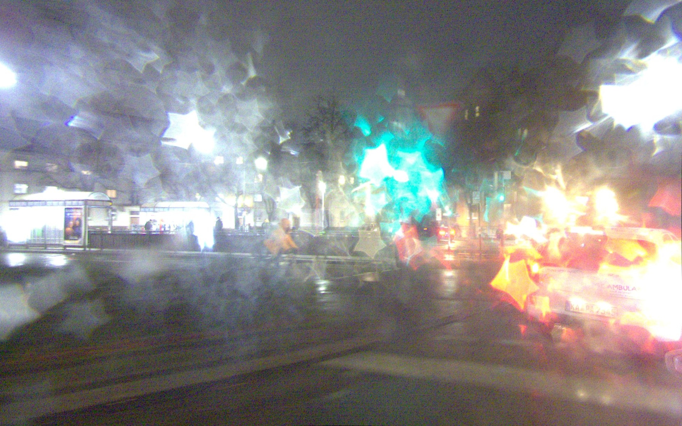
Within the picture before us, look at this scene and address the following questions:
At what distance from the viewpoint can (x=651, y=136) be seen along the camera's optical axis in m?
29.5

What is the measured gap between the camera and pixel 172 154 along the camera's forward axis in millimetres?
55838

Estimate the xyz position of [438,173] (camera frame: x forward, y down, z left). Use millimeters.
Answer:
(6544, -757, -1779)

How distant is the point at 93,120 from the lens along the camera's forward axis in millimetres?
47176

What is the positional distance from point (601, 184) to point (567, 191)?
8.48 feet

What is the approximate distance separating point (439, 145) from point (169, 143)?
5782cm

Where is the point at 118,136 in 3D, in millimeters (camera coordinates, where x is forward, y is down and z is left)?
(52279, -11424, 33596)

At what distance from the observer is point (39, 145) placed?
46996mm

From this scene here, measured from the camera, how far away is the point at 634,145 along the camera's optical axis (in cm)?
2968

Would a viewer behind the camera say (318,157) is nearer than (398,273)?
No

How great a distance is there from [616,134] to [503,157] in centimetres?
1049

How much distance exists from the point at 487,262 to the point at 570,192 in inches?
946

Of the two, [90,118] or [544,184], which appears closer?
[544,184]

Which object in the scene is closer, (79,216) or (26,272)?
(26,272)

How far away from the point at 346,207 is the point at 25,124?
4568 centimetres

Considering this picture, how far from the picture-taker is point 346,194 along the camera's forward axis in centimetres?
5910

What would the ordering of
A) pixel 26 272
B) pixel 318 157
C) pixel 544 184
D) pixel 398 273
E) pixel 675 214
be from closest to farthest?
1. pixel 26 272
2. pixel 398 273
3. pixel 675 214
4. pixel 544 184
5. pixel 318 157

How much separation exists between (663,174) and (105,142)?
6520cm

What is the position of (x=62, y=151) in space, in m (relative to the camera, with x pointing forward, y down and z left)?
(48.14, -8.54, 38.72)

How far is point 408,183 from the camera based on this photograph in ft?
22.1

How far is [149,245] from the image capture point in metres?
16.2

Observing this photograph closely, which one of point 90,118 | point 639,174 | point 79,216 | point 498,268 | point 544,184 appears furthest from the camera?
point 90,118

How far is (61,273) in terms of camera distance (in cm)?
385
